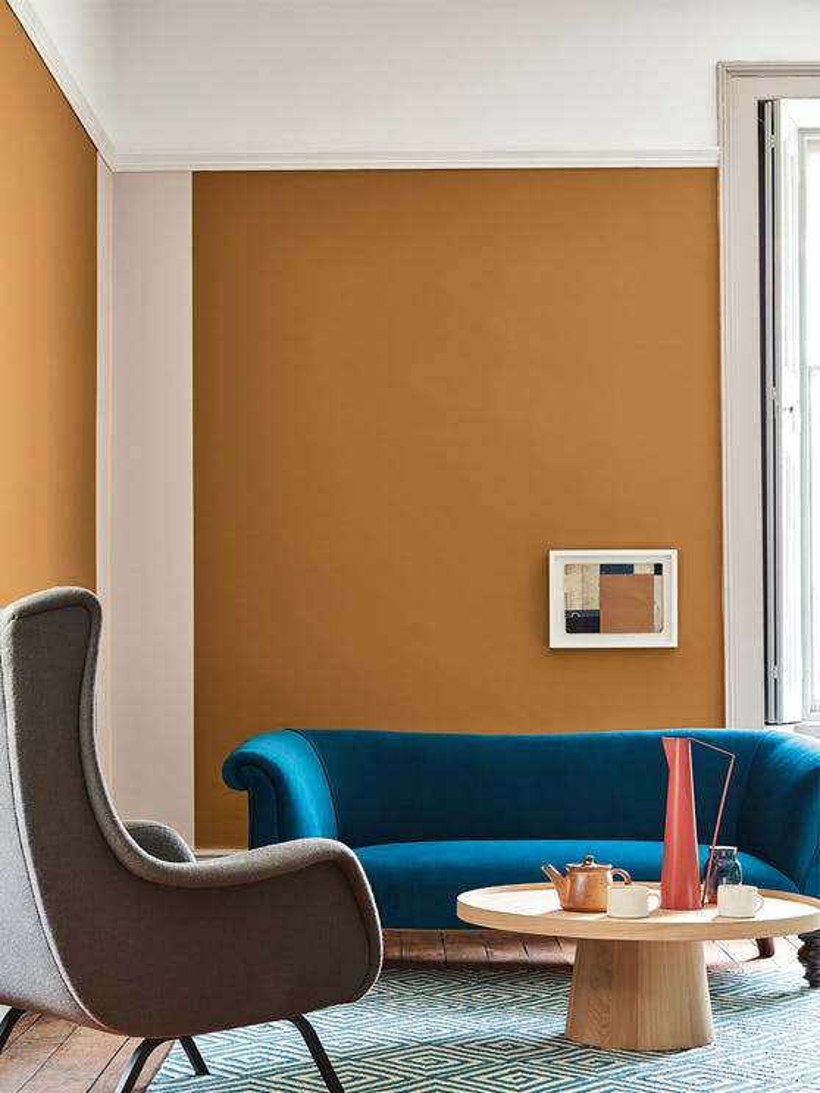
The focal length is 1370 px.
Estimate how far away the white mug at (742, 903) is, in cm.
337.7
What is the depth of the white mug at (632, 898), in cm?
332.4
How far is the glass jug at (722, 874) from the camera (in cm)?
354.7
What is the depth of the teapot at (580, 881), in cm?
345.7
